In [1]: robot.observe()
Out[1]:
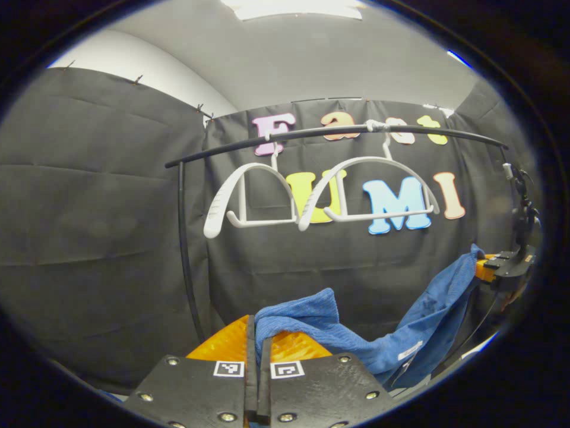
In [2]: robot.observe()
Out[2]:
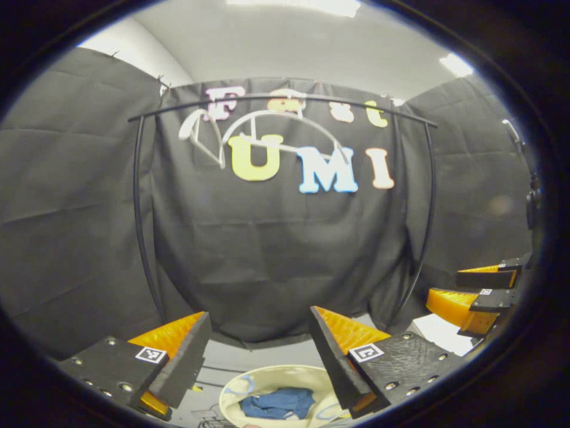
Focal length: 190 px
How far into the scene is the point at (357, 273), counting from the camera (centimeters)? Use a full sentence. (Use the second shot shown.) The distance between the lens and the point at (357, 273) is 105.9 cm.
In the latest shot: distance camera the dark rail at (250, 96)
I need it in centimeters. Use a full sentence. The camera sees the dark rail at (250, 96) at a depth of 36.5 cm.
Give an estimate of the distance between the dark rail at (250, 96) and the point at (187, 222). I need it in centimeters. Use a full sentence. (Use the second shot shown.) Measured in 3D, the distance from the dark rail at (250, 96) to the point at (187, 222) is 80.4 cm.
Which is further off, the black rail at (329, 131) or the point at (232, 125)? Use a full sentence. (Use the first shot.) Between the black rail at (329, 131) and the point at (232, 125), the more distant from the lens is the point at (232, 125).
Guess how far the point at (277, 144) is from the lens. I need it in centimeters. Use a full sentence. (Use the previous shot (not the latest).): By my estimate, the point at (277, 144) is 107.7 cm from the camera.
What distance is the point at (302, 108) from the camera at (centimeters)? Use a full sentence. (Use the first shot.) In camera coordinates, the point at (302, 108) has a depth of 109.7 cm.
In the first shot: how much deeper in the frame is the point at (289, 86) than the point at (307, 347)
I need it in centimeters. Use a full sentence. Along the viewing axis, the point at (289, 86) lies beyond the point at (307, 347) by 204.5 cm.
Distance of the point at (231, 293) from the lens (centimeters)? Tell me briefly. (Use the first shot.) The point at (231, 293) sits 90.1 cm from the camera.
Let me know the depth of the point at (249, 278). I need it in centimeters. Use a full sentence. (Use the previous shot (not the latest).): The distance from the camera to the point at (249, 278) is 89.7 cm.
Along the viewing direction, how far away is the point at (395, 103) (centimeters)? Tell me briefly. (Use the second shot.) The depth of the point at (395, 103) is 95.1 cm.
